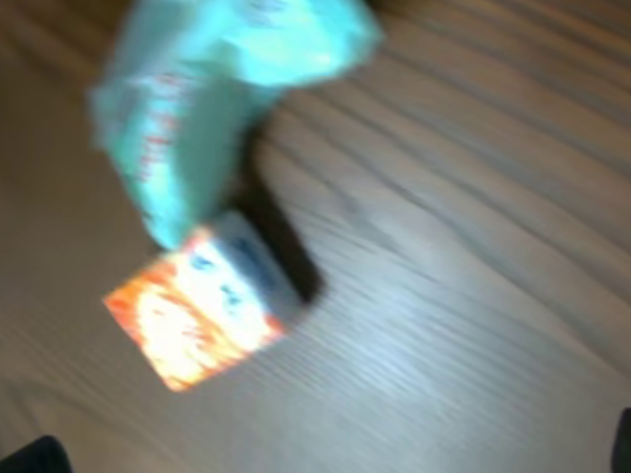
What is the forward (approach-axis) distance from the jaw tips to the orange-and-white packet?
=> approx. 4.6 in
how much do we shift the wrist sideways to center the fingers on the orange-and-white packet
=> left: 1.8 in
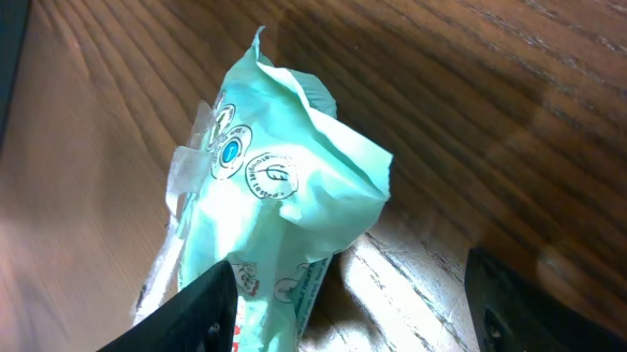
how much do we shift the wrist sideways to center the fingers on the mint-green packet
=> left: 0.6 in
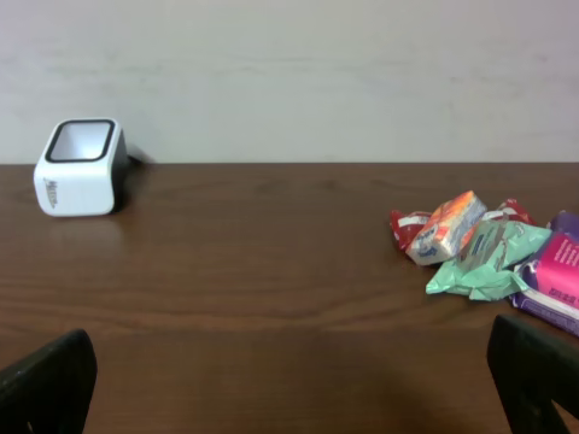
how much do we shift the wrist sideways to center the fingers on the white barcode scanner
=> left: 9.1 in
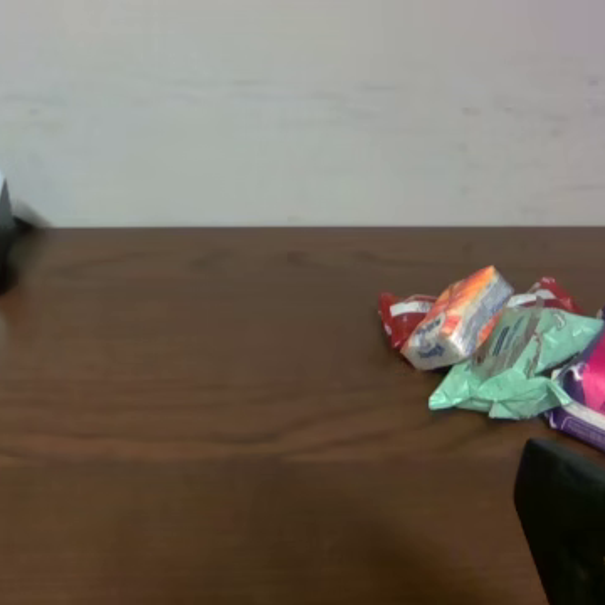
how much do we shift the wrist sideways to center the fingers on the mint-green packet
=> right: 6.5 in
